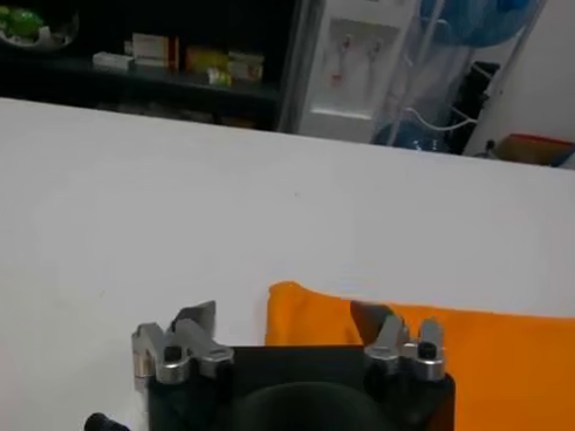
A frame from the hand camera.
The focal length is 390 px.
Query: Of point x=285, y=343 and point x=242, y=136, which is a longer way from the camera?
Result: point x=242, y=136
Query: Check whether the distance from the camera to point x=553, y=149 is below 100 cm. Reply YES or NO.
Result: NO
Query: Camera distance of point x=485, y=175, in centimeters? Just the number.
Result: 45
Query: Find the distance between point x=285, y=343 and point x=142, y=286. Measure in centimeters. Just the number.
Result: 9
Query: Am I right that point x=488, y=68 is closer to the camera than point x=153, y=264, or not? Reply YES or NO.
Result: NO
